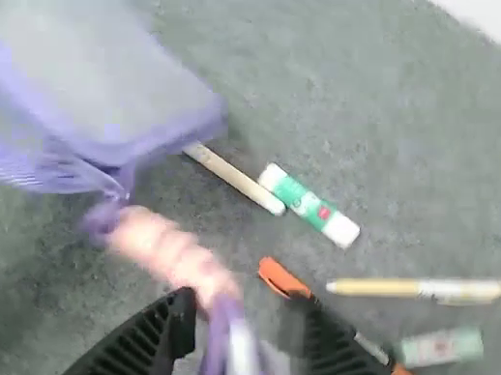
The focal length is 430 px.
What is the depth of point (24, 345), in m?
0.27
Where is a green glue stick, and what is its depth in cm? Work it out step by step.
Position in the image: (309, 205)
Endpoints: (264, 170), (354, 239)
Apparent size = √((354 − 264)² + (239 − 170)²) = 113 px
Actual size ≈ 8.5 cm
Depth = focal length × actual size / apparent size = 430 × 8.5 / 113 = 32.3 cm
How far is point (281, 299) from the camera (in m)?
0.30
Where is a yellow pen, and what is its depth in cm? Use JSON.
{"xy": [416, 287], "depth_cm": 31.4}
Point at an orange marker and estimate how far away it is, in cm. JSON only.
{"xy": [284, 279], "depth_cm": 30.0}
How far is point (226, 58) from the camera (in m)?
0.37
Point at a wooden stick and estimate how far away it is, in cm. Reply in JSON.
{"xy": [232, 178], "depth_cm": 32.8}
